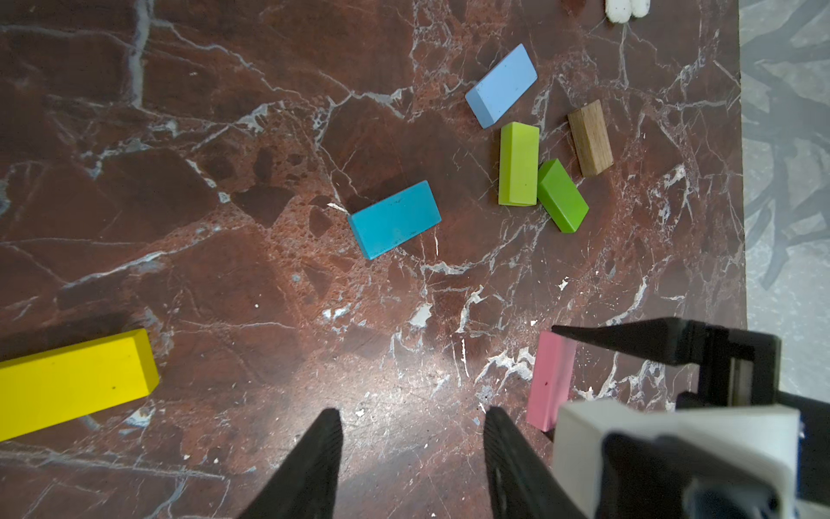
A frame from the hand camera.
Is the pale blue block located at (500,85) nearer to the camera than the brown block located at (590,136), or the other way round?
the pale blue block
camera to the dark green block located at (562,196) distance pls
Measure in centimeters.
26.3 centimeters
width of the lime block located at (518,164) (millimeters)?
34 millimeters
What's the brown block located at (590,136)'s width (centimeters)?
3.4 centimeters
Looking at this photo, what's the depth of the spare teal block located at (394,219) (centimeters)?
19.7 centimeters
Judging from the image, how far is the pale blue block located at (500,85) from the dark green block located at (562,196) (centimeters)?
10.6 centimeters
